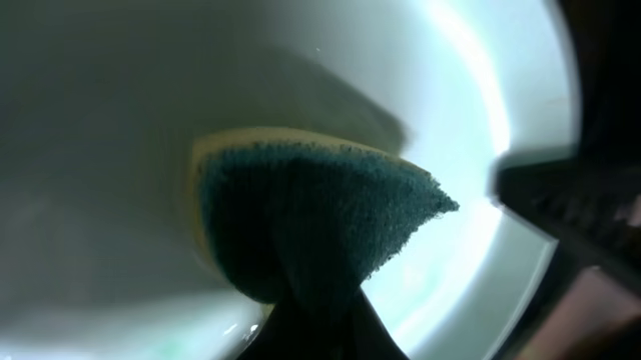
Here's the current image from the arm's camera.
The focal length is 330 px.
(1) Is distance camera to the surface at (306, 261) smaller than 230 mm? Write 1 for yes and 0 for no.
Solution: 1
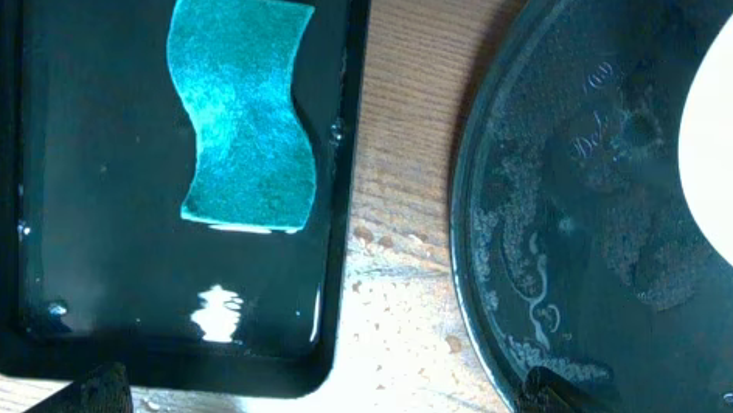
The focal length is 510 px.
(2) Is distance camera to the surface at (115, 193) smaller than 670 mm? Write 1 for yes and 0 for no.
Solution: 1
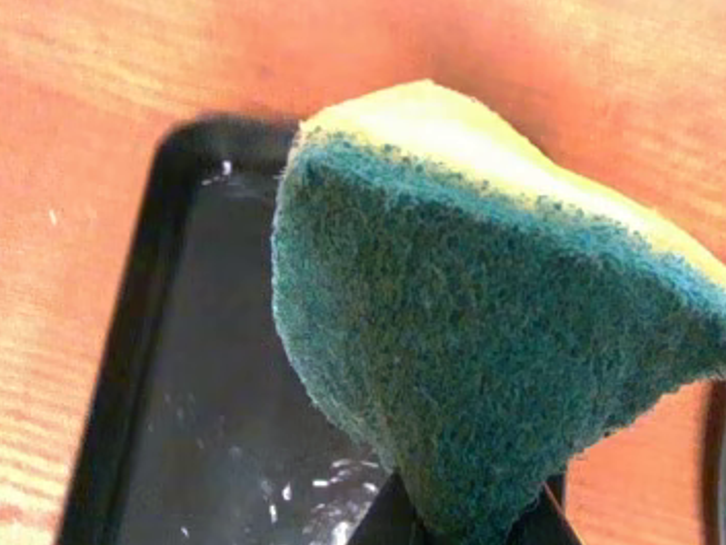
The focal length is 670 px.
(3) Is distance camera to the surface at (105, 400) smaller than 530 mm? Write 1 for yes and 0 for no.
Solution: 1
